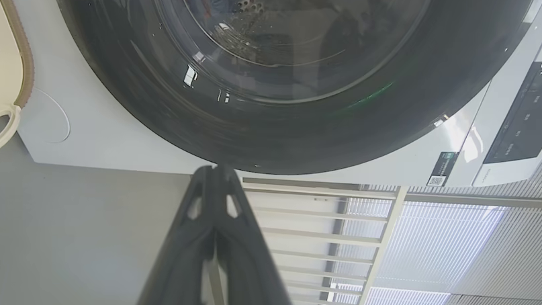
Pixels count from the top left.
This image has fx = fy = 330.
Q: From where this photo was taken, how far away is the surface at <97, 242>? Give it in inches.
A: 30.0
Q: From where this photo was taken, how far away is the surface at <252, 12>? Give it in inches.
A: 14.2
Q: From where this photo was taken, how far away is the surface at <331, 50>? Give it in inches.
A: 14.9
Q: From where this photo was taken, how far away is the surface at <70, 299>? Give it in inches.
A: 26.1
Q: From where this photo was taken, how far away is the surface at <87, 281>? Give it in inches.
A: 28.8
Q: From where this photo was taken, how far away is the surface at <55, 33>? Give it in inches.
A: 13.9
